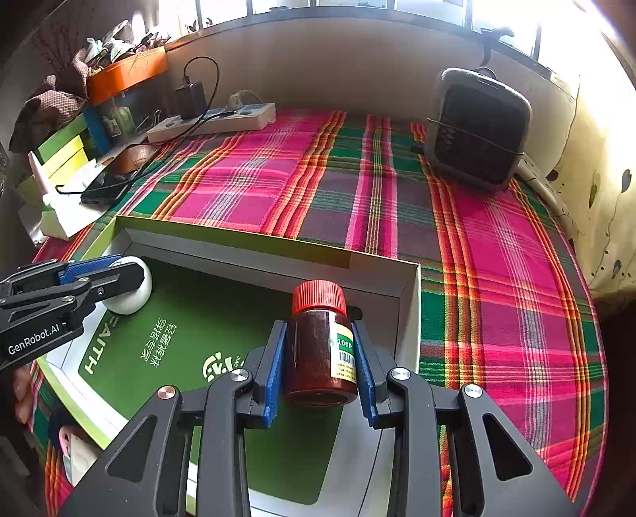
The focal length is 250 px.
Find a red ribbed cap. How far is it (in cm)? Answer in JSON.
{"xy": [314, 293], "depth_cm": 11.3}
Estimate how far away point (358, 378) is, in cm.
8.7
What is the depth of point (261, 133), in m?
0.316
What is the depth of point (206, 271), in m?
0.161
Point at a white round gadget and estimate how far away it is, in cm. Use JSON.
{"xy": [129, 302], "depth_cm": 13.3}
